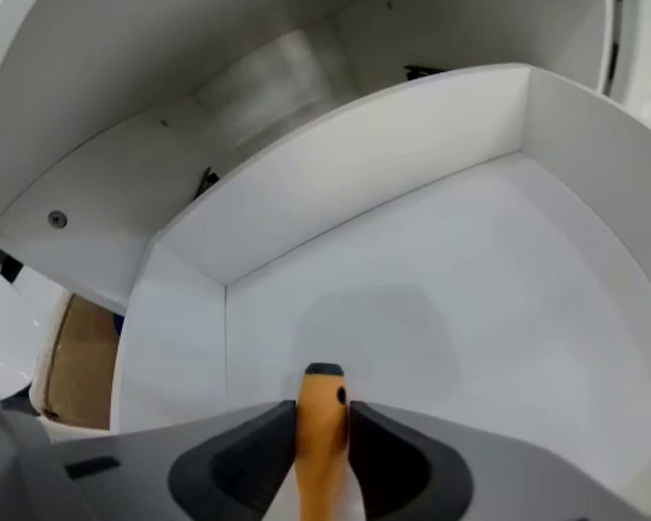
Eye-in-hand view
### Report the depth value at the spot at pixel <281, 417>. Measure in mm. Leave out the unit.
79

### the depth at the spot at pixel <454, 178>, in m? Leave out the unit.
0.146

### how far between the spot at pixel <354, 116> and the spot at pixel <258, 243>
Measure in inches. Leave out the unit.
4.2

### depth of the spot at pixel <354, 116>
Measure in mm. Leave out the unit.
111

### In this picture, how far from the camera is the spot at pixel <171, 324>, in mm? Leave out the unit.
125

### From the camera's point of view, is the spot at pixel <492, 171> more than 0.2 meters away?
no

